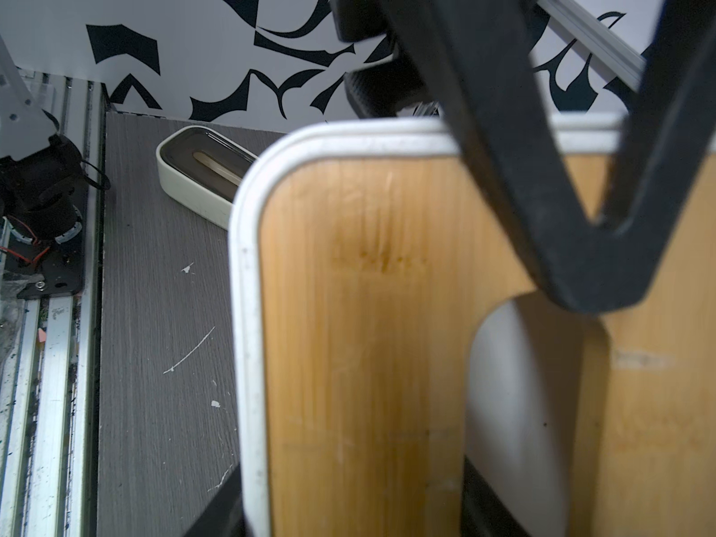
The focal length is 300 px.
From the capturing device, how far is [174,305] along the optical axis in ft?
1.383

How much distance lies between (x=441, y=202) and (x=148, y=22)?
0.693 m

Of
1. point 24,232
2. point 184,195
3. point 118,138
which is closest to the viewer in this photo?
point 24,232

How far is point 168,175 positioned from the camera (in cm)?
46.8

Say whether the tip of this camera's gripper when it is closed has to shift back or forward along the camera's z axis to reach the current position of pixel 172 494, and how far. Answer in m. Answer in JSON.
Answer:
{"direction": "forward", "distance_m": 0.231}

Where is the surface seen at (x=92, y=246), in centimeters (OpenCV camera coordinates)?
(-37.1, -2.9, 42.2)

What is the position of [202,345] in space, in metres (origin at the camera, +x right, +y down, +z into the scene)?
(-0.212, 0.098, 0.409)

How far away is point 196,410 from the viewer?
0.371m

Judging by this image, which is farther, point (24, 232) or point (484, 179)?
point (24, 232)

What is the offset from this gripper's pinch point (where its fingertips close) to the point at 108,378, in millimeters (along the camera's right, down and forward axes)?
(-296, 70, 261)

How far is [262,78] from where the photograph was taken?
64.1 cm

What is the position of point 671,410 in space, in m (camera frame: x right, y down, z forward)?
(0.068, 0.029, 0.065)

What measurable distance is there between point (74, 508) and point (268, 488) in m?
0.394

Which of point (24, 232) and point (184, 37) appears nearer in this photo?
point (24, 232)

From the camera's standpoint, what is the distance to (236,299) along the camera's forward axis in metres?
0.060

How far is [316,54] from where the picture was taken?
63.5 centimetres

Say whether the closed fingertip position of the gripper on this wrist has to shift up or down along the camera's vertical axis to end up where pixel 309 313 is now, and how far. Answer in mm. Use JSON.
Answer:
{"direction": "up", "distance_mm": 43}

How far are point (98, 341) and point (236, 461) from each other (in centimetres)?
22.5

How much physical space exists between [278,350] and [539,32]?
795 mm

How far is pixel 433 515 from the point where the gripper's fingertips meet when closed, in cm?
3.5

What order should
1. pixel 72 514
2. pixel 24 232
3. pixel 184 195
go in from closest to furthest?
1. pixel 72 514
2. pixel 24 232
3. pixel 184 195

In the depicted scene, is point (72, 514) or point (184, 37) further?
point (184, 37)

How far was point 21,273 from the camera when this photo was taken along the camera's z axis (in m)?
0.367

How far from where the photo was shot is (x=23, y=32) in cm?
47.4

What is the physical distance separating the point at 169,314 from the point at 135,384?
3.46 inches

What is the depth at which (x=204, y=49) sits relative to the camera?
568 millimetres
